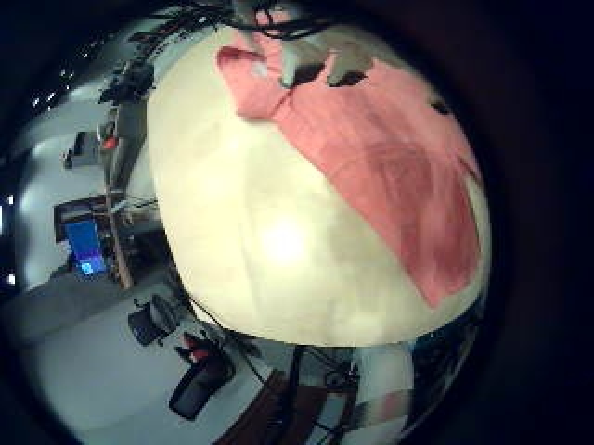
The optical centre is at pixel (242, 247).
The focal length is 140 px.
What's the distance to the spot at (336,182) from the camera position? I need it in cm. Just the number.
10.3
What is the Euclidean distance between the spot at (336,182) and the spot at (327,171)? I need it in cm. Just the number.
1.3
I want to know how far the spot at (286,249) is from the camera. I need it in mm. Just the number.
161
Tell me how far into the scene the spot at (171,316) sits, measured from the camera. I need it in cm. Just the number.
130.1
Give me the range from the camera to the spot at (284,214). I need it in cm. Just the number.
15.2
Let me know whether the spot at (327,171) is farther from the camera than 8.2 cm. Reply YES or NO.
YES
